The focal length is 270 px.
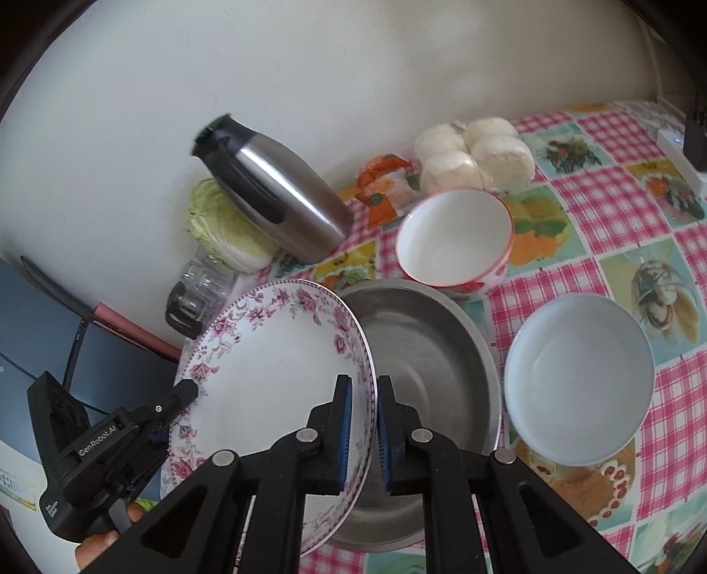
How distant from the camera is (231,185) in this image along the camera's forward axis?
10.37 inches

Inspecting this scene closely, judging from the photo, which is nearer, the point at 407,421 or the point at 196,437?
the point at 407,421

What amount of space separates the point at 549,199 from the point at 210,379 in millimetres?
393

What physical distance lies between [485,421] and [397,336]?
0.376 ft

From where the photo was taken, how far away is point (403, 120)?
0.391m

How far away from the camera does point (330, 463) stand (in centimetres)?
7.1

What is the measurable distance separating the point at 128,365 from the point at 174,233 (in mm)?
946

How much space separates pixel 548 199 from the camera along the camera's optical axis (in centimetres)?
23.7

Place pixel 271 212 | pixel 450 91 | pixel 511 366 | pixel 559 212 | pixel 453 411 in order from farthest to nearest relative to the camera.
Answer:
pixel 450 91
pixel 271 212
pixel 559 212
pixel 453 411
pixel 511 366

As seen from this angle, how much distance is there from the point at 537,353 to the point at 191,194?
541 mm

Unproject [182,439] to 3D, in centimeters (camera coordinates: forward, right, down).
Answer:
(16.8, -14.2, 10.3)

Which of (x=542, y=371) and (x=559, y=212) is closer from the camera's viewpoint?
(x=542, y=371)

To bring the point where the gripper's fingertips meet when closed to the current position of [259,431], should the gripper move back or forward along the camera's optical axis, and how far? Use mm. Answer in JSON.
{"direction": "forward", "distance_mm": 40}

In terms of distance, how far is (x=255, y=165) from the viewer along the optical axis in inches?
11.79

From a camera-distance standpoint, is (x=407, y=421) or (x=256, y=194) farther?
(x=256, y=194)

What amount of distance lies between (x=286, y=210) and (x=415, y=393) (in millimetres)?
294

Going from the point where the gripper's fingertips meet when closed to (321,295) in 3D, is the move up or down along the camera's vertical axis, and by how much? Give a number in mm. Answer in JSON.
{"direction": "up", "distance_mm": 46}

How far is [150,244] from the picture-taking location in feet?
2.182

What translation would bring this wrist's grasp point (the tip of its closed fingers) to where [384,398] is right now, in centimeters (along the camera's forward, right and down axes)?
(-2.8, 0.9, -0.3)

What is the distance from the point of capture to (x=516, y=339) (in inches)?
6.37

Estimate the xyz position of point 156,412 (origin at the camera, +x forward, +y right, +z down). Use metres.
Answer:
(0.142, -0.142, 0.071)

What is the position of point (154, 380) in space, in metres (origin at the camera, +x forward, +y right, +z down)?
(1.146, -1.118, 0.382)

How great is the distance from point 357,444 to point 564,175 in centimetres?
36.7

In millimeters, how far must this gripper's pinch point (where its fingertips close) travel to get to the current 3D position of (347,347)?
30

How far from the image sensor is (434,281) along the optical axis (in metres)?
0.273

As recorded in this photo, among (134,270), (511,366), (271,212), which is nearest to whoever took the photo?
(511,366)

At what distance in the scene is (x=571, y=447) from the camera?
0.118 meters
